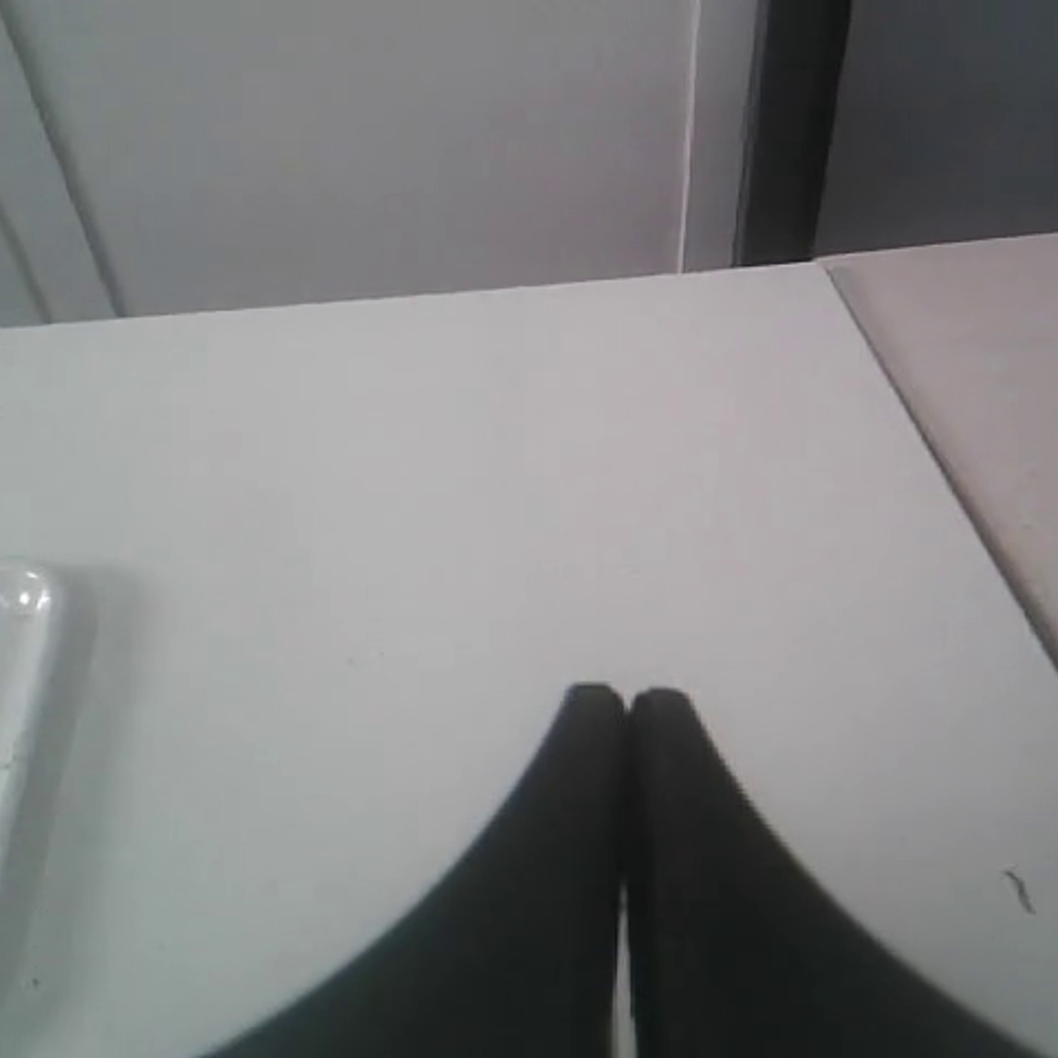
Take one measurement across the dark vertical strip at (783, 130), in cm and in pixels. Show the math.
Physical size ≈ 7.3 cm
Endpoints: (749, 127), (830, 136)
Size in the image = sqrt((830 - 749)^2 + (136 - 127)^2) = 81 px
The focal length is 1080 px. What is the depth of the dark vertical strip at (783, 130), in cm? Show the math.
Depth = focal length * physical size / size in the image = 1080 * 7.3 / 81 = 97.3 cm
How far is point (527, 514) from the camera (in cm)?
46.1
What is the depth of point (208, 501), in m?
0.463
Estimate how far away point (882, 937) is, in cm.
33.6
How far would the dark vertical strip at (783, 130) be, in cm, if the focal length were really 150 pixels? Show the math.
Depth = focal length * physical size / size in the image = 150 * 7.3 / 81 = 13.5 cm
